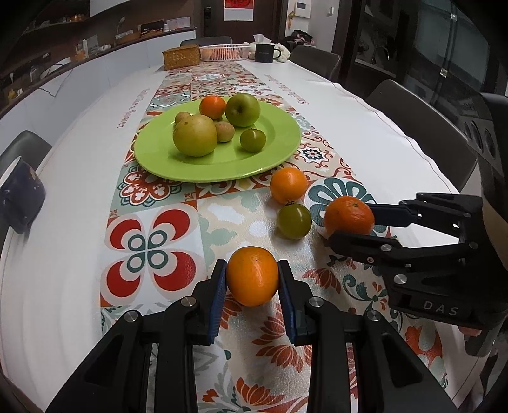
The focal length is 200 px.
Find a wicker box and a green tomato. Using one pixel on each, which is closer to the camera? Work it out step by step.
Wicker box: pixel (181, 56), depth ≈ 59.1 cm
Green tomato: pixel (294, 221), depth ≈ 14.7 cm
Depths: 14.7 < 59.1
Closer to the camera: green tomato
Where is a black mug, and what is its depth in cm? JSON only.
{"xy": [264, 52], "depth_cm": 64.5}
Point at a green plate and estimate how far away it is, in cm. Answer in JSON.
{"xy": [279, 143], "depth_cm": 22.1}
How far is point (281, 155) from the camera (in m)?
0.200
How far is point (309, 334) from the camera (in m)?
0.062
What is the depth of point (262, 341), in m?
0.113
